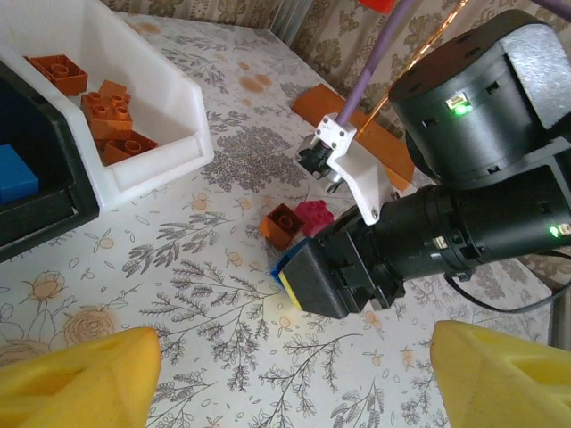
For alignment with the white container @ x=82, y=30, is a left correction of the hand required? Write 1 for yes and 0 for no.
1
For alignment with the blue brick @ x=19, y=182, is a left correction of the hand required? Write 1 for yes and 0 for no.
1
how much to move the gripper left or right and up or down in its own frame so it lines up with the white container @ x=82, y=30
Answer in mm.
Left by 192mm and up by 86mm.
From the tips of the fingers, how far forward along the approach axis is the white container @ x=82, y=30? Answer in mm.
About 287mm.
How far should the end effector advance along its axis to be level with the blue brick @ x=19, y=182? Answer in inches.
About 4.5in.
